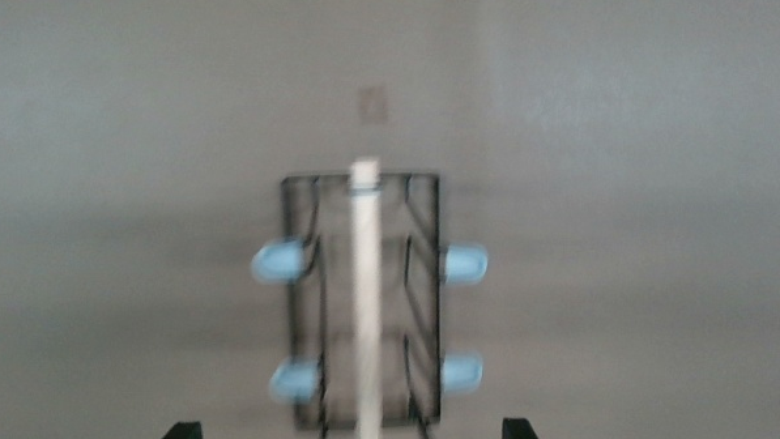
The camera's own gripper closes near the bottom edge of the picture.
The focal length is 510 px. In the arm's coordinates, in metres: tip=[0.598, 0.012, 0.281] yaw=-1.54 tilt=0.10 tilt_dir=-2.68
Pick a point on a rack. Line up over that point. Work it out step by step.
Rack: at (362, 297)
Spot straight below the gripper: (358, 316)
Offset right in the image ≈ 0.002 m
Offset up in the image ≈ 0.011 m
Image right, in the arm's axes = (cos(yaw), sin(yaw)) = (cos(-1.54), sin(-1.54)) = (0.031, -1.000)
Image up, in the arm's axes = (-sin(yaw), cos(yaw)) = (1.000, 0.031)
Move = offset right · image right + offset up · image up = 0.002 · (0.031, -1.000) + 0.011 · (1.000, 0.031) = (0.011, -0.002) m
New position = tip + move = (0.598, 0.012) + (0.011, -0.002) = (0.609, 0.010) m
Distance to move = √(0.011² + (-0.002)²) = 0.011 m
Lined up already (within 0.02 m)? 0.011 < 0.02, so yes
